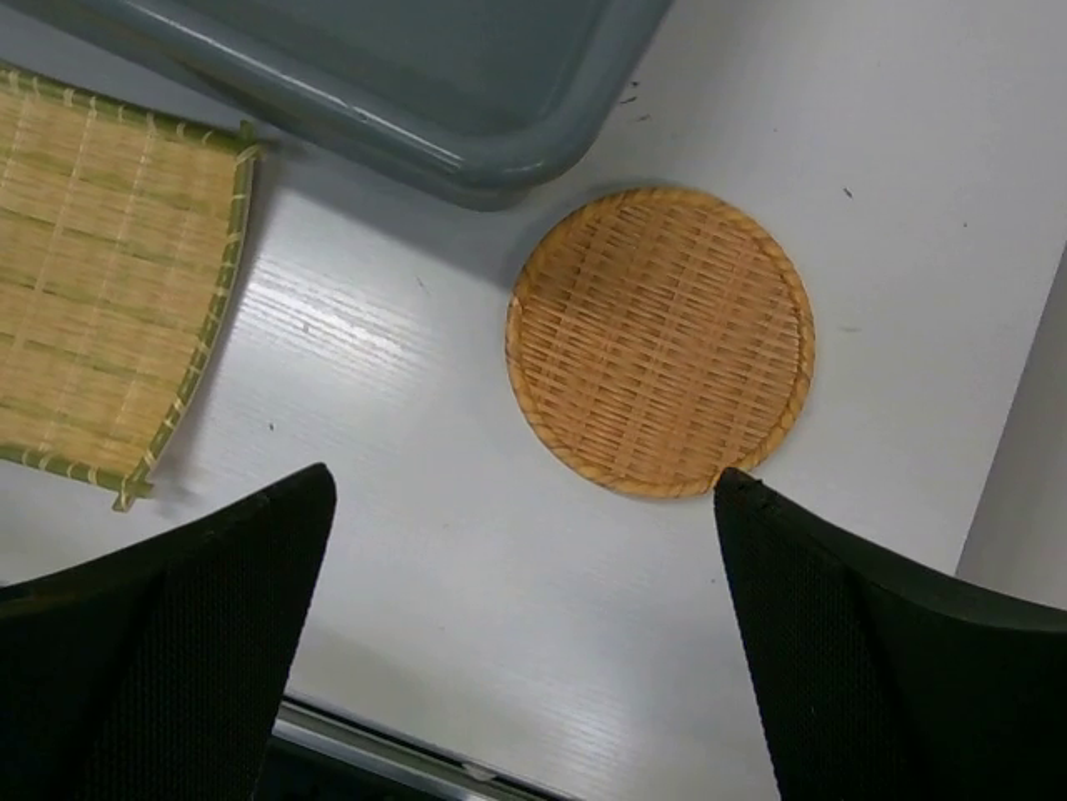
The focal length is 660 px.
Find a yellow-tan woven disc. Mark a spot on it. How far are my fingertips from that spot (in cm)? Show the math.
Where the fingertips would meet: pixel (522, 480), depth: about 14.9 cm
Yellow-tan woven disc: pixel (661, 332), depth: about 38.2 cm
Ahead = object depth - fingertip depth = 38.2 - 14.9 = 23.3 cm
Right of the fingertips: about 7.1 cm
Down from the fingertips: about -5.6 cm
Distance = sqrt(ahead^2 + right^2 + down^2) = sqrt(23.3^2 + 7.1^2 + (-5.6)^2) = 25.0 cm
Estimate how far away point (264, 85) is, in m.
0.245
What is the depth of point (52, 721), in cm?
6.7
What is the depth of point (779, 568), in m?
0.106
